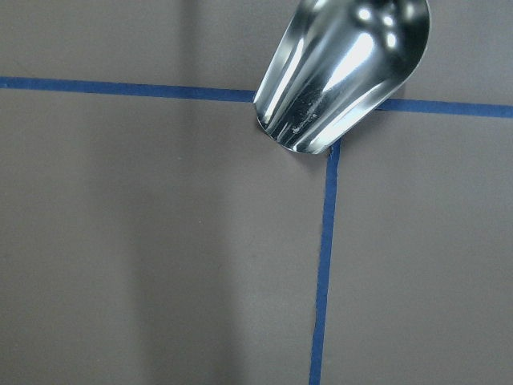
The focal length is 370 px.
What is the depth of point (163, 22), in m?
0.310
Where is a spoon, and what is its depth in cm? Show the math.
Position in the image: (346, 52)
Endpoints: (283, 37), (393, 92)
Span in pixels = sqrt((393 - 283)^2 + (92 - 37)^2) = 123 px
Physical span: about 9.3 cm
Distance from the camera = focal length * physical span / span in pixels = 370 * 9.3 / 123 = 28.0 cm
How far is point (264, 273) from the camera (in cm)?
33.1
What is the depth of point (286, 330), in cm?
33.6
